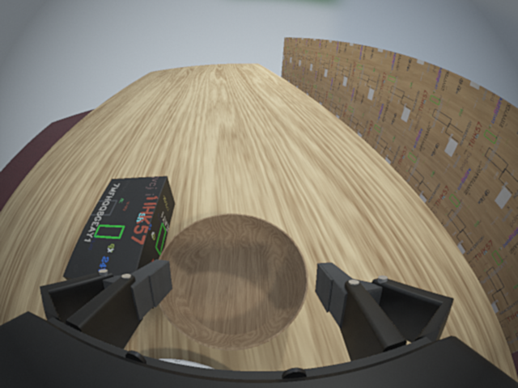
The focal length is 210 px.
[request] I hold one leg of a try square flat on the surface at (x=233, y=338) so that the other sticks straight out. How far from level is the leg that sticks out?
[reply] 46°.
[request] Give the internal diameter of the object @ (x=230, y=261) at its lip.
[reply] 12 cm.
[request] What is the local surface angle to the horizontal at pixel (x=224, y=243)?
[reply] 44°.
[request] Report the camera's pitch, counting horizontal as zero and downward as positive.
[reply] 42°.
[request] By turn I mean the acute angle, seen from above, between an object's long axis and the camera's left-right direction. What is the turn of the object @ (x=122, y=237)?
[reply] 85°.
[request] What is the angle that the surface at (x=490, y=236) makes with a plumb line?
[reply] 0°.
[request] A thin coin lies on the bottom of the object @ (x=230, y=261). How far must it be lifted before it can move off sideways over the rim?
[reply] 3 cm.
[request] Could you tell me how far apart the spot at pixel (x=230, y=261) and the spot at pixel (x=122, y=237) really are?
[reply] 10 cm.
